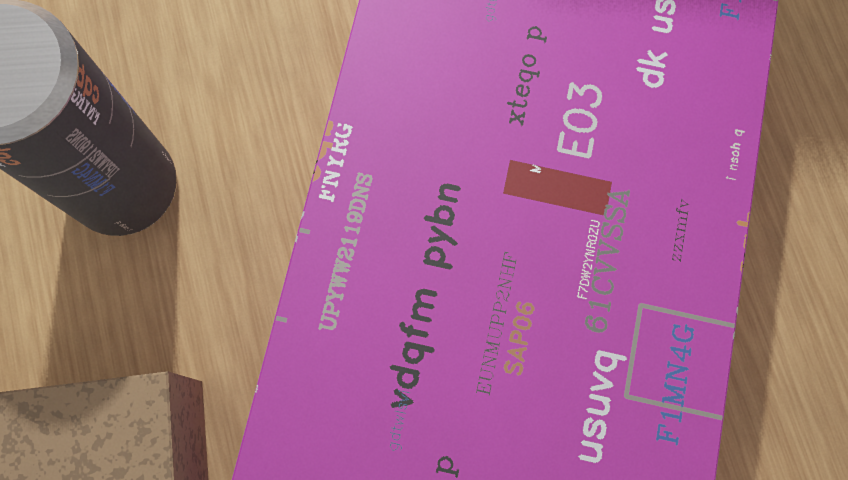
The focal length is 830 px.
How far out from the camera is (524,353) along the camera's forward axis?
0.335 m

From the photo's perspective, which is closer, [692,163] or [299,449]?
[299,449]

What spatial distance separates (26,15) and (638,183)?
0.242 m

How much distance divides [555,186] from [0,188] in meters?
0.267

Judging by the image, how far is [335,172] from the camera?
351 millimetres

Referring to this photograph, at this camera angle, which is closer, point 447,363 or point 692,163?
point 447,363

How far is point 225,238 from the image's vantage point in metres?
0.400

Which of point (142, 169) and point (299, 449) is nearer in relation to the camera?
point (299, 449)

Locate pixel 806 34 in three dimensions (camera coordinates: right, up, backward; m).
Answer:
(0.200, 0.107, -0.433)

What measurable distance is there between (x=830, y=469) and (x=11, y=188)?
41.0cm

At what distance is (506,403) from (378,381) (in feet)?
0.169

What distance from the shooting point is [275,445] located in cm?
32.4

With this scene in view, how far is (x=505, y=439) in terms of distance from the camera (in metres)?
0.327

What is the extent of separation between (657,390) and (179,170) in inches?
9.67

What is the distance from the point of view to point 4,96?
10.73 inches

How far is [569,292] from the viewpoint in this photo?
341 mm

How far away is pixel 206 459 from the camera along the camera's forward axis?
37.4cm

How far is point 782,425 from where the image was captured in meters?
0.386

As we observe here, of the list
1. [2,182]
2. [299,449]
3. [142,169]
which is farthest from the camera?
[2,182]

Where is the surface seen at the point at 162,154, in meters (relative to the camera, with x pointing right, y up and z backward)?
(-0.120, 0.039, -0.381)

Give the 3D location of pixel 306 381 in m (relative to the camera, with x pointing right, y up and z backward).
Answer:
(-0.047, -0.056, -0.330)

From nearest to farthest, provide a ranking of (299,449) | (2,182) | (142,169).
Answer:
1. (299,449)
2. (142,169)
3. (2,182)

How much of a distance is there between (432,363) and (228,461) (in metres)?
0.114
